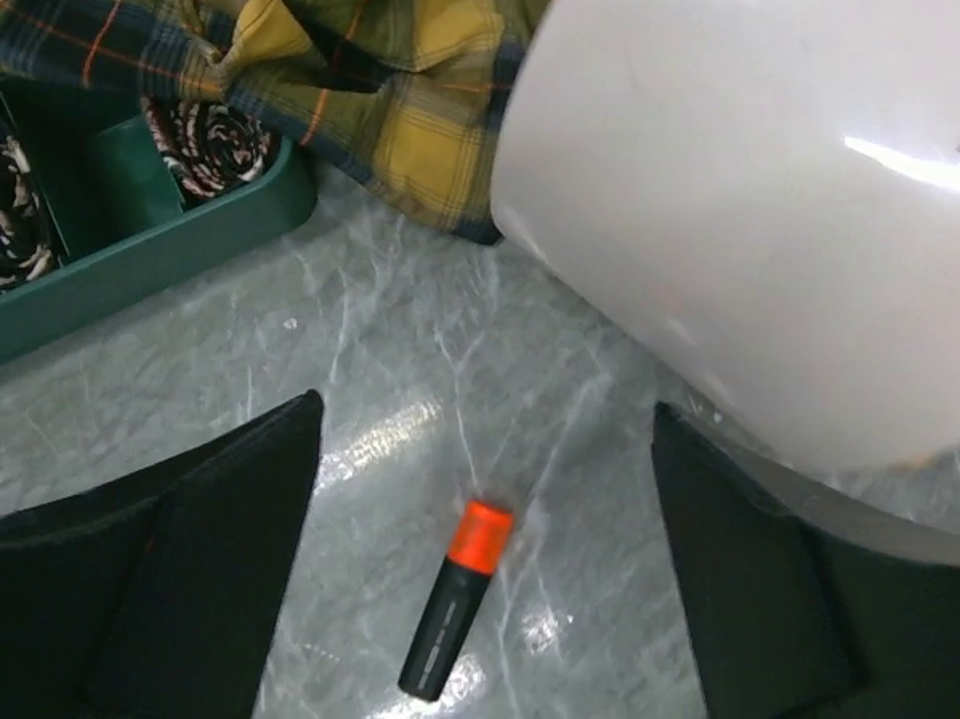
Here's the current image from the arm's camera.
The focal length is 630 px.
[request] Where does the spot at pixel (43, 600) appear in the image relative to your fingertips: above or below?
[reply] below
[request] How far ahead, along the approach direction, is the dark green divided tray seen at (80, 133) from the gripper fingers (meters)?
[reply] 0.244 m
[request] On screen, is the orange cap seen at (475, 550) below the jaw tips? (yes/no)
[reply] yes
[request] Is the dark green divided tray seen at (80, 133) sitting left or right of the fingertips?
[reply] left
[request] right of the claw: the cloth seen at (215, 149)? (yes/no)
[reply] no
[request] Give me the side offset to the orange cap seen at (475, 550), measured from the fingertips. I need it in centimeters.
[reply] left by 1.4 cm
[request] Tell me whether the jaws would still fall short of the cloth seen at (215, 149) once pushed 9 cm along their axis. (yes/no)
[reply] yes
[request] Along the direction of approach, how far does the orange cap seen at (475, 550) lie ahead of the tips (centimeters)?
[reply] 4.5 cm
